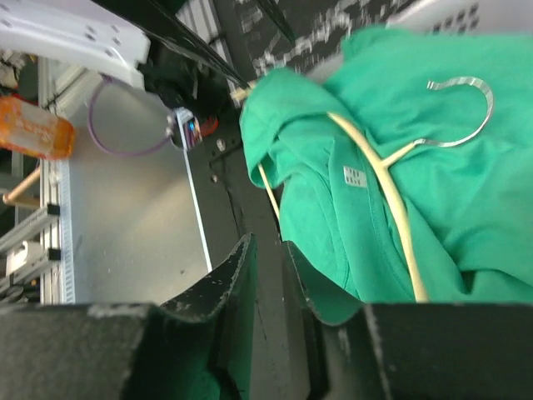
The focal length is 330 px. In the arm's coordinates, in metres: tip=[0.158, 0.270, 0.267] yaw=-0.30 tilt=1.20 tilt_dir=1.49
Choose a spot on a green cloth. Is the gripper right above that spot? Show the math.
Green cloth: pixel (467, 193)
Where the gripper would land: (339, 264)
Gap right in the image ≈ 0.089 m
Gap up in the image ≈ 0.039 m
Image right, in the arm's axes = (cos(yaw), sin(yaw)) = (cos(-0.30), sin(-0.30)) = (0.955, -0.296)
Image up, in the arm's axes = (-sin(yaw), cos(yaw)) = (0.296, 0.955)
Move = gap right × image right + gap up × image up = 0.089 × (0.955, -0.296) + 0.039 × (0.296, 0.955) = (0.097, 0.011) m
New position = tip + move = (0.158, 0.270) + (0.097, 0.011) = (0.255, 0.281) m
Length of the move = √(0.097² + 0.011²) = 0.098 m
Lined up (within 0.02 m)? 0.098 ≥ 0.02, so no
